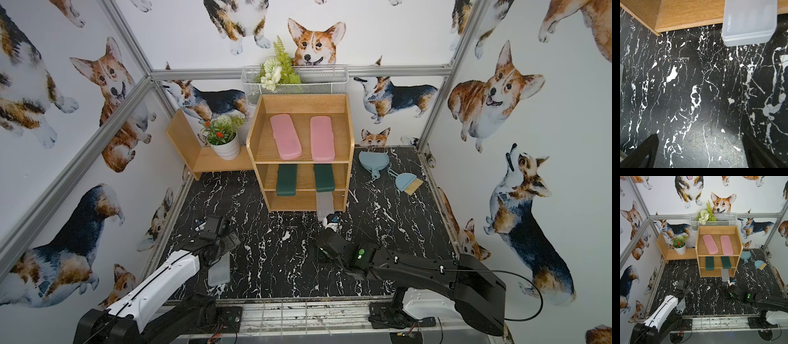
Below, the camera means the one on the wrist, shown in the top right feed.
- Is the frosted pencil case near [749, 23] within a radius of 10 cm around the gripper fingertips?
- nope
